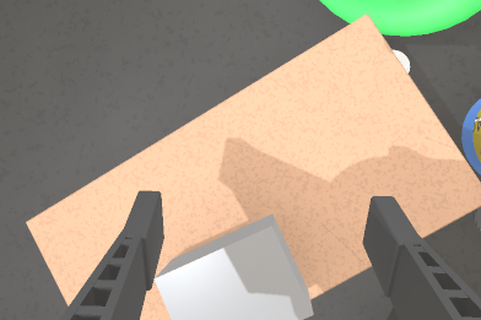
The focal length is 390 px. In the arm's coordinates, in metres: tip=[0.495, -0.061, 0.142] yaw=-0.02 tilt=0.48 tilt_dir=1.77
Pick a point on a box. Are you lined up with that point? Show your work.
Box: pixel (281, 168)
Where the gripper would land: (267, 194)
Offset right in the picture ≈ 0.007 m
Offset up in the picture ≈ 0.013 m
Picture right, in the arm's axes = (cos(yaw), sin(yaw)) = (cos(-0.02), sin(-0.02)) = (1.000, -0.020)
Picture up, in the arm's axes = (-sin(yaw), cos(yaw)) = (0.020, 1.000)
Move = offset right × picture right + offset up × picture up = 0.007 × (1.000, -0.020) + 0.013 × (0.020, 1.000) = (0.007, 0.013) m
Target = tip + move = (0.495, -0.061) + (0.007, 0.013) = (0.502, -0.048) m
Length of the move = √(0.007² + 0.013²) = 0.015 m
Lined up (within 0.02 m)? 0.015 < 0.02, so yes
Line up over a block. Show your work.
Block: pixel (233, 289)
Where the gripper would land: (267, 194)
Offset right in the picture ≈ -0.012 m
Offset up in the picture ≈ -0.037 m
Picture right, in the arm's axes = (cos(yaw), sin(yaw)) = (cos(-0.02), sin(-0.02)) = (1.000, -0.020)
Picture up, in the arm's axes = (-sin(yaw), cos(yaw)) = (0.020, 1.000)
Move = offset right × picture right + offset up × picture up = -0.012 × (1.000, -0.020) + (-0.037) × (0.020, 1.000) = (-0.013, -0.037) m
Target = tip + move = (0.495, -0.061) + (-0.013, -0.037) = (0.482, -0.098) m
Length of the move = √((-0.013)² + (-0.037)²) = 0.039 m
Already lined up (within 0.02 m)? 0.039 ≥ 0.02, so no
